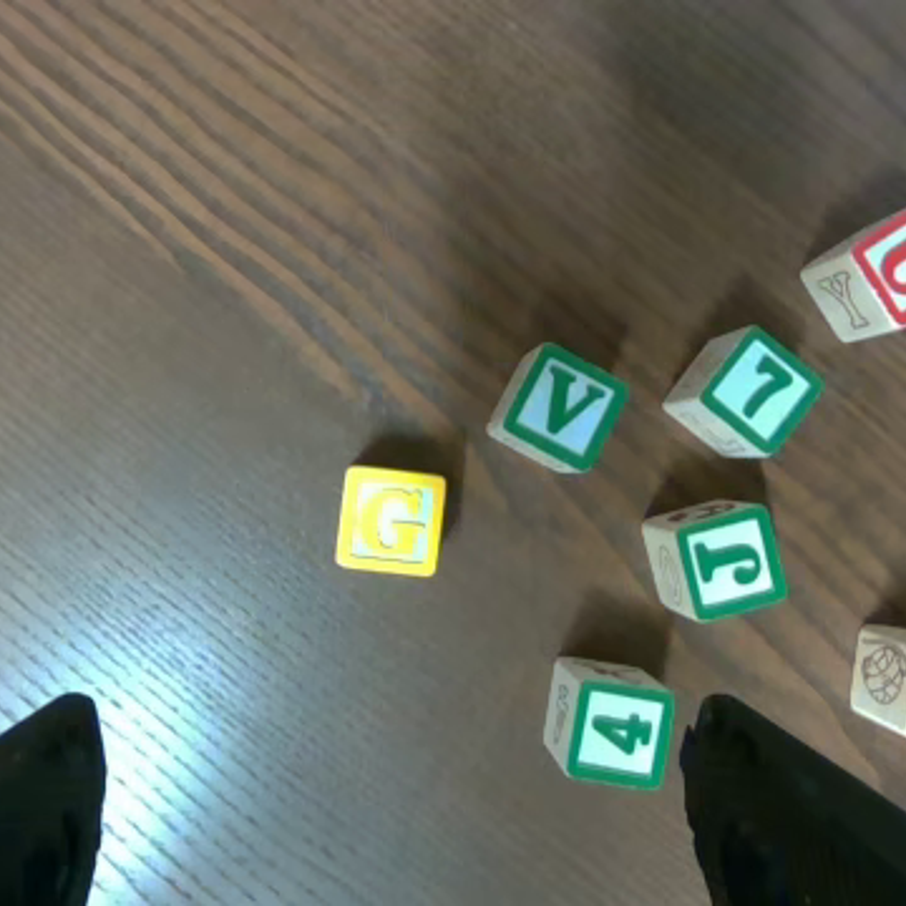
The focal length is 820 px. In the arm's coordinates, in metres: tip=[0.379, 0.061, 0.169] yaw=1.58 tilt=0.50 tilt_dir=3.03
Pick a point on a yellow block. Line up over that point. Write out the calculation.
Yellow block: pixel (391, 519)
Spot straight below the gripper: (349, 575)
Offset right in the picture ≈ 0.012 m
Offset up in the picture ≈ 0.020 m
Picture right, in the arm's axes = (cos(yaw), sin(yaw)) = (cos(1.58), sin(1.58)) = (-0.009, 1.000)
Picture up, in the arm's axes = (-sin(yaw), cos(yaw)) = (-1.000, -0.009)
Move = offset right × picture right + offset up × picture up = 0.012 × (-0.009, 1.000) + 0.020 × (-1.000, -0.009) = (-0.020, 0.012) m
New position = tip + move = (0.379, 0.061) + (-0.020, 0.012) = (0.359, 0.073) m
Length of the move = √((-0.020)² + 0.012²) = 0.023 m
Lined up before moving (within 0.02 m)? 0.023 ≥ 0.02, so no
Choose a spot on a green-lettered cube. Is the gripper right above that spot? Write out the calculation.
Green-lettered cube: pixel (710, 539)
Spot straight below the gripper: (349, 575)
Offset right in the picture ≈ 0.109 m
Offset up in the picture ≈ 0.014 m
Picture right, in the arm's axes = (cos(yaw), sin(yaw)) = (cos(1.58), sin(1.58)) = (-0.009, 1.000)
Picture up, in the arm's axes = (-sin(yaw), cos(yaw)) = (-1.000, -0.009)
Move = offset right × picture right + offset up × picture up = 0.109 × (-0.009, 1.000) + 0.014 × (-1.000, -0.009) = (-0.015, 0.109) m
New position = tip + move = (0.379, 0.061) + (-0.015, 0.109) = (0.364, 0.170) m
Length of the move = √((-0.015)² + 0.109²) = 0.110 m
Lined up (within 0.02 m)? 0.110 ≥ 0.02, so no
